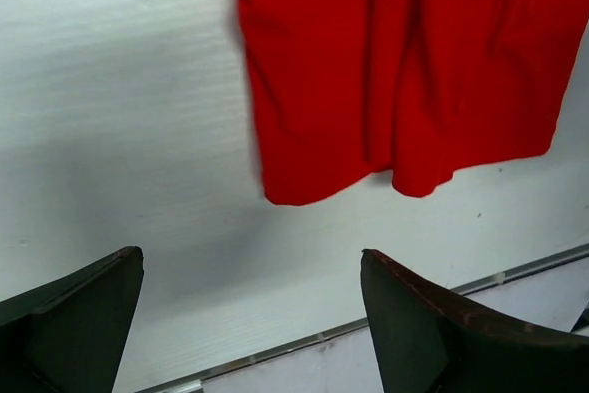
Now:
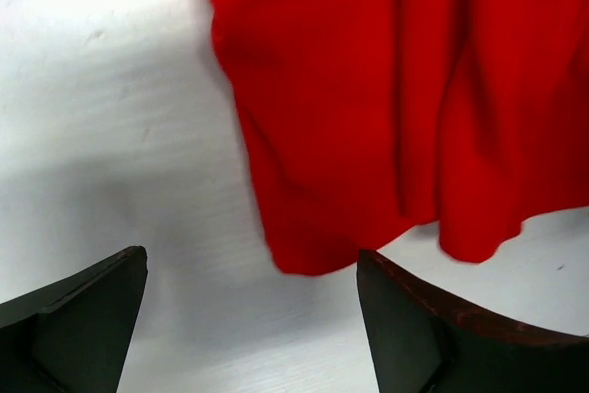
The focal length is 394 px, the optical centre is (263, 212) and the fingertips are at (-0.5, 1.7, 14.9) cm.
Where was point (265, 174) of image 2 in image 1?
[267, 121]
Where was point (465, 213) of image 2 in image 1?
[412, 159]
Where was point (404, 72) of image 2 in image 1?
[373, 47]
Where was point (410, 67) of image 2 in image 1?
[377, 43]
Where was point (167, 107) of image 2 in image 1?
[190, 63]
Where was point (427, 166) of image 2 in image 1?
[386, 123]
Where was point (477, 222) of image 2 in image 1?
[421, 166]
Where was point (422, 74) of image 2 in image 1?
[386, 49]
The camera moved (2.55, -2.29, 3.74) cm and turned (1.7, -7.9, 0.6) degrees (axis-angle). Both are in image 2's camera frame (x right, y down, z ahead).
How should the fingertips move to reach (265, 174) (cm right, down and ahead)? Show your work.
In image 1: (267, 121)
Lens distortion: small
Corrected for the turn = (267, 121) rotated by (-1.7, 7.9, -0.6) degrees = (321, 132)
Parallax in x = 321 - 265 = 56 px
Pixels from centre = 321 - 263 = 58 px
Depth = (focal length * move right - pixels from centre * move ahead) / parallax = (394 * 2.55 - 58 * 3.74) / 56 = (1004.7 - 216.92) / 56 = 787.78 / 56 = 14.1 cm
Right of the camera = (x - centre x) * depth / focal length = (265 - 263) * 14.1 / 394 = 0.1 cm
Down from the camera = (y - centre y) * depth / focal length = (174 - 212) * 14.1 / 394 = -1.4 cm
From the fingertips = (right, down, depth) - fingertips = (0.1, -1.4, 14.1) - (-0.5, 1.7, 14.9) = (0.6, -3.1, -0.8) cm
Is that point where the fingertips would close? no
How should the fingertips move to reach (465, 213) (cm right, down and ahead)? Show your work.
In image 1: (412, 159)
Lens distortion: small
Corrected for the turn = (412, 159) rotated by (-1.7, 7.9, -0.6) degrees = (477, 166)
Parallax in y = 166 - 213 = -47 px
Pixels from centre = 166 - 212 = -46 px
Depth = (focal length * move down - pixels from centre * move ahead) / parallax = (394 * (-2.29) - (-46) * 3.74) / (-47) = (-902.26 - (-172.04)) / (-47) = -730.22 / (-47) = 15.5 cm
Right of the camera = (x - centre x) * depth / focal length = (465 - 263) * 15.5 / 394 = 7.9 cm
Down from the camera = (y - centre y) * depth / focal length = (213 - 212) * 15.5 / 394 = 0.0 cm
From the fingertips = (right, down, depth) - fingertips = (7.9, 0.0, 15.5) - (-0.5, 1.7, 14.9) = (8.4, -1.7, 0.6) cm
Is that point where the fingertips would close? no
